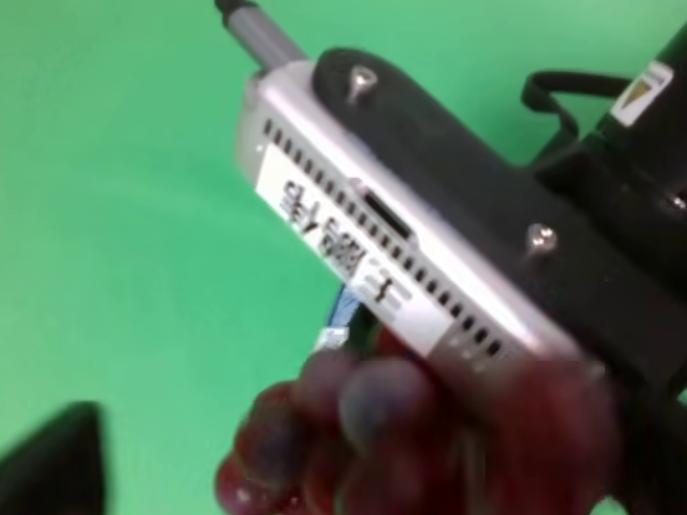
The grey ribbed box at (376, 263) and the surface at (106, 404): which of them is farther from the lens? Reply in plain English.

the surface at (106, 404)

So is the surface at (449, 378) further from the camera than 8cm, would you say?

Yep

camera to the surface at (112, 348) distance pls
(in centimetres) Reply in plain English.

41.5cm.

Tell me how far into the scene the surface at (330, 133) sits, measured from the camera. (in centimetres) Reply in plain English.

13.8cm.

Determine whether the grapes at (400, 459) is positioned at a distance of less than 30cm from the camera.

Yep

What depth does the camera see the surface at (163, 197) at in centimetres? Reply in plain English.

Estimated at 43.1cm.

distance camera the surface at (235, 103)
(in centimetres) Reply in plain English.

44.2cm or so.

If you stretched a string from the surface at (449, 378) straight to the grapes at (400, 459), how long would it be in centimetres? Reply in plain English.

Estimated: 1.8cm.

